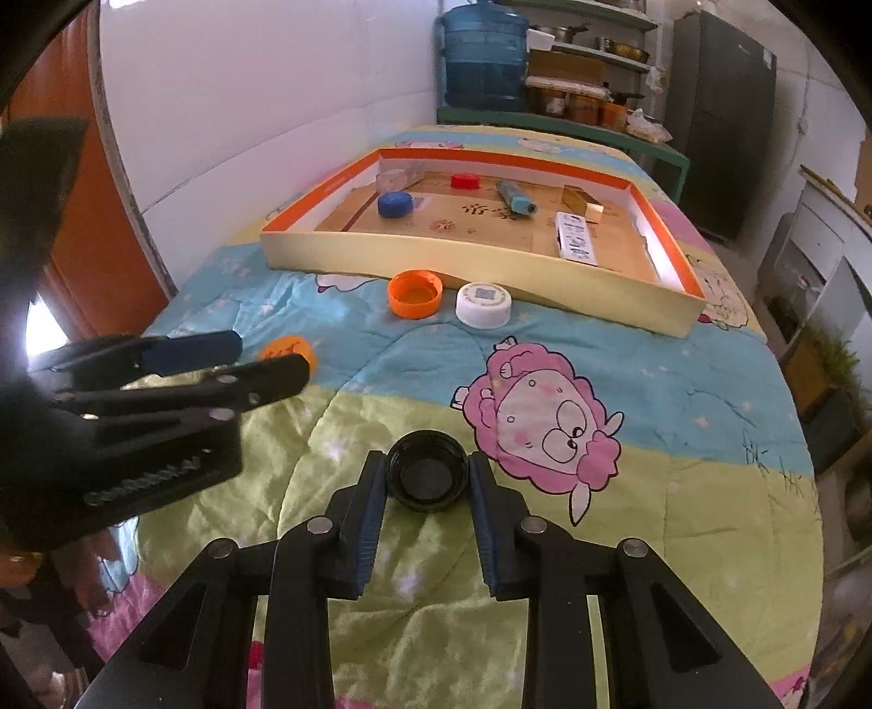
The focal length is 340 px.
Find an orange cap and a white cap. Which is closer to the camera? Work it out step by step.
Orange cap: at (413, 291), depth ~ 19.6 cm
White cap: at (483, 304), depth ~ 17.1 cm
Compare the depths: 17.1 < 19.6
Answer: white cap
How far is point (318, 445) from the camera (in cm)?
14.0
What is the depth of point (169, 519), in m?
0.11
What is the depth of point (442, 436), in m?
0.12
